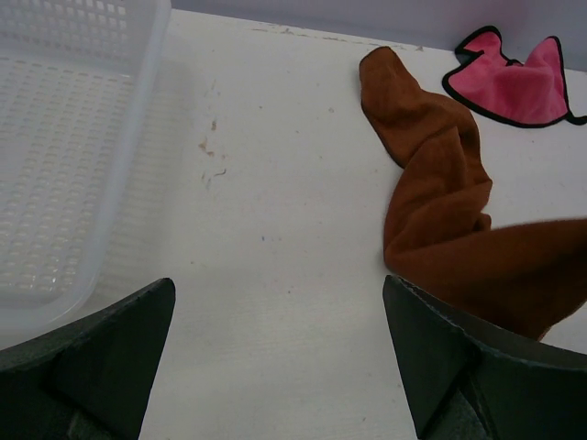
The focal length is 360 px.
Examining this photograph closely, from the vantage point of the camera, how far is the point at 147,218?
1.185ft

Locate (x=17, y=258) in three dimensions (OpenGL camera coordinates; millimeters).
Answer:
(-250, -32, -314)

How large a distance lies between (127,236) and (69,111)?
162 mm

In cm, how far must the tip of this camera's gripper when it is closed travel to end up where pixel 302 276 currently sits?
23.1

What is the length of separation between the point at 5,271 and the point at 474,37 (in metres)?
0.74

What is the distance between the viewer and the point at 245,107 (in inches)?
17.74

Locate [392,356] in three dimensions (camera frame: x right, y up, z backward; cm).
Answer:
(9.5, -13.7, -36.5)

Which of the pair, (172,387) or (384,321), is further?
(384,321)

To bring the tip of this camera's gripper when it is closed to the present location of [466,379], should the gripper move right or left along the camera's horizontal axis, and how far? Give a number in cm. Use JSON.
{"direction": "right", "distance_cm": 4.6}

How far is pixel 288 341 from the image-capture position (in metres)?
0.35

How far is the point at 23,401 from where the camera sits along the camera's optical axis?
2.55 inches

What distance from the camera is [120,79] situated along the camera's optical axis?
0.42 metres

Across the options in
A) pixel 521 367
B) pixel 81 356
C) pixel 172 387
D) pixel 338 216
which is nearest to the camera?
pixel 521 367

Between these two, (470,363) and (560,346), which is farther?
(560,346)

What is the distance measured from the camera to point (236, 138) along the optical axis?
0.43 meters

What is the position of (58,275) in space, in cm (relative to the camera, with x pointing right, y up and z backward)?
(-21.6, -4.7, -31.7)

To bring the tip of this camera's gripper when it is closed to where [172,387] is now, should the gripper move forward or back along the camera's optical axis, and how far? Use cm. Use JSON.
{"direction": "forward", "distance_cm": 15.7}

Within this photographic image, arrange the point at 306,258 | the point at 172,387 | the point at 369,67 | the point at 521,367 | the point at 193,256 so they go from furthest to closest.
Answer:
the point at 369,67 > the point at 306,258 > the point at 193,256 > the point at 172,387 > the point at 521,367

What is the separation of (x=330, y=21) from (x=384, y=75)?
14.3 cm

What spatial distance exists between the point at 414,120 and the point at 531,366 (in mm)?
457

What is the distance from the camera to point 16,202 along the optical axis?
333 millimetres

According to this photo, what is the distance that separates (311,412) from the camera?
0.33 m

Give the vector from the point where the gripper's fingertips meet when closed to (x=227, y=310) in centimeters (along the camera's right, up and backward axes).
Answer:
(-6.1, -6.0, -19.6)

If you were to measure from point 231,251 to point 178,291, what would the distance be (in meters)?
0.07

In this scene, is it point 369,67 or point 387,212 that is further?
point 369,67

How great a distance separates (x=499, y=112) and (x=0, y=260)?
664mm

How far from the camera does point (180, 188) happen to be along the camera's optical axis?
15.11 inches
